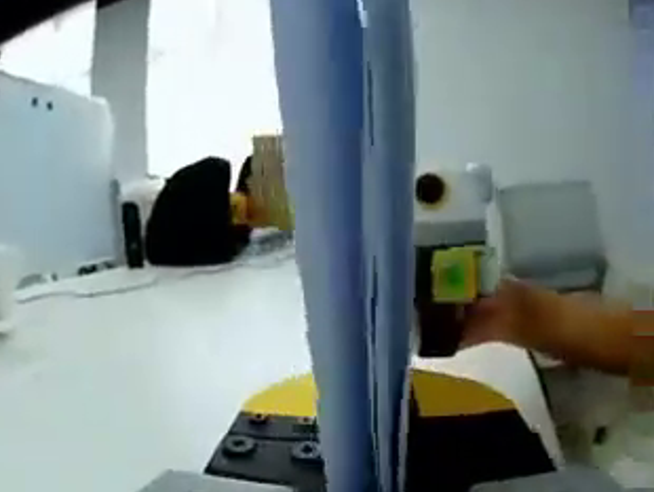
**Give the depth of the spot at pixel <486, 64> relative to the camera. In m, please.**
About 2.124 m.

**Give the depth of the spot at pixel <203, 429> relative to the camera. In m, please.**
About 0.388 m.

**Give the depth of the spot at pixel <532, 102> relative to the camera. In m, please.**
About 2.067 m.

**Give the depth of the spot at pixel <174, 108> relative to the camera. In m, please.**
About 2.825 m.

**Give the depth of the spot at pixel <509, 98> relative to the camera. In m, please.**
About 2.107 m.

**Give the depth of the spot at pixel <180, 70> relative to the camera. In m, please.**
About 2.781 m.

